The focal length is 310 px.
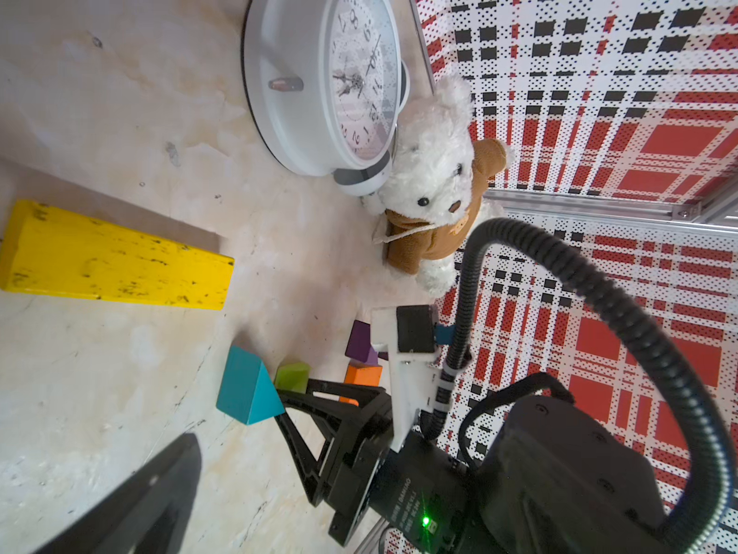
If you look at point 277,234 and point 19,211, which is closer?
point 19,211

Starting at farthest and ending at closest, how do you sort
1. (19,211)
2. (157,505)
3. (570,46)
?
(570,46) → (19,211) → (157,505)

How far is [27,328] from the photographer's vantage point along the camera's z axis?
11.1 cm

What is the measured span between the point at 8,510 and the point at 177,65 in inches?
7.50

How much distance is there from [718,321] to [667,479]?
28.3cm

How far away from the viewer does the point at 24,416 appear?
0.115 meters

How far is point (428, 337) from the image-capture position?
0.219 metres

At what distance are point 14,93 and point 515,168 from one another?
744 mm

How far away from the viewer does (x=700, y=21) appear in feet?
1.147

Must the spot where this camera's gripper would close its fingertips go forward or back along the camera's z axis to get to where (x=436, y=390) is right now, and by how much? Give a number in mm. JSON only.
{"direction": "forward", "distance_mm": 107}

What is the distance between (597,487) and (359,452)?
121 millimetres

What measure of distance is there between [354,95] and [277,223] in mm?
95

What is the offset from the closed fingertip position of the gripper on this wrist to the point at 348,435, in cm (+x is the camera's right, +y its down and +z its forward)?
(-0.8, 5.0, 11.4)

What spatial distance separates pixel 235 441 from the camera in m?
0.226

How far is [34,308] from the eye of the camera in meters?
0.112

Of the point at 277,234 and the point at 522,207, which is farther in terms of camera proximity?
the point at 522,207

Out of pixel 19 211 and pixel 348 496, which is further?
pixel 348 496

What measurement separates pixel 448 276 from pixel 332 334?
254 millimetres

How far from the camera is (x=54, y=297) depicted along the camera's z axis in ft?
0.383

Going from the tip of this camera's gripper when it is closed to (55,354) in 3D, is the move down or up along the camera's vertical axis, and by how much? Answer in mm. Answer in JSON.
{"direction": "up", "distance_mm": 20}

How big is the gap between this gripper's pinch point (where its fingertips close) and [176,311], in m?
0.126

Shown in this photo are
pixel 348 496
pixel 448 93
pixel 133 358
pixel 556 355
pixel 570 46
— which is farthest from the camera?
pixel 556 355

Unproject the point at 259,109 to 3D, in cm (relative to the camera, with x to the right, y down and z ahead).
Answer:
(-6.4, -9.2, 17.7)

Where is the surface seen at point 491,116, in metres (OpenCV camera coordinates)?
(0.215, -0.267, 0.568)

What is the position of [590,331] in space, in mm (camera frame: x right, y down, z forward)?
(454, 105, 677)

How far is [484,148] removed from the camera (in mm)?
394

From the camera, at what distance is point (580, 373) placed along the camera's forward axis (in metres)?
0.667
